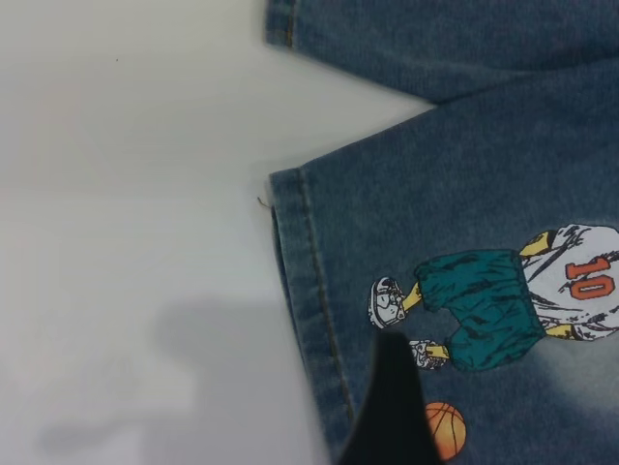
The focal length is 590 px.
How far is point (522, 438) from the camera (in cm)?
28.2
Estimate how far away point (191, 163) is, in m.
0.301
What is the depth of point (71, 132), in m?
0.299
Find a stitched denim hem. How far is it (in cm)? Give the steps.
Position in the image: (300, 266)
Endpoints: (292, 318), (327, 311)
Apparent size = sqrt((327 - 292)^2 + (318 - 311)^2) = 36 px
Actual size: about 1.7 cm
Distance from the camera = focal length * actual size / apparent size = 590 * 1.7 / 36 = 27.9 cm
